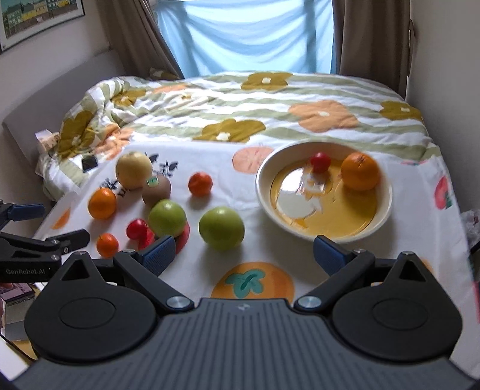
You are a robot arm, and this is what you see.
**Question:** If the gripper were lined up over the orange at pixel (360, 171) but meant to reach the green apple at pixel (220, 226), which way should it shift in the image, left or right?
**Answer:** Left.

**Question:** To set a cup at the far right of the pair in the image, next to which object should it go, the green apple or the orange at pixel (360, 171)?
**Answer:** The orange.

